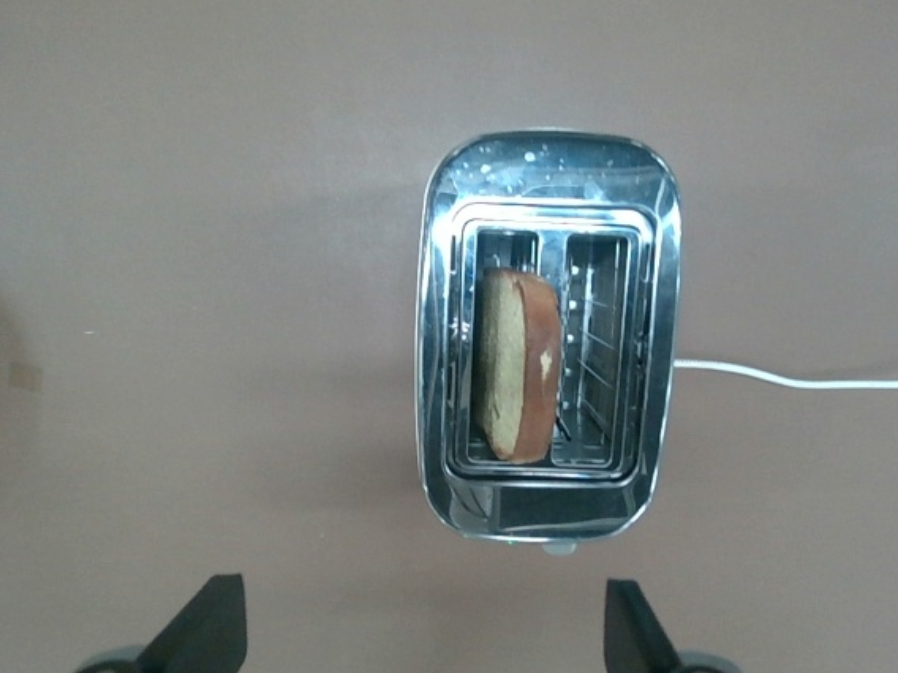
You're looking through the wrist camera. How would you move to aim straight at the toaster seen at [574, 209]? Measure in centimetres. Use signs: + is right and down.

(7.1, -12.9)

Is the bread beyond where the jaws end up after a 24 cm advance along their pointing direction? Write 1 for yes and 0 for no.

0

Along the gripper's axis, how far is the toaster ahead of the jaws? Measure in centimetres.

19.8

how much to nudge the hand left or right for the bread
Measure in centimetres. Use signs: + is right.

3.7

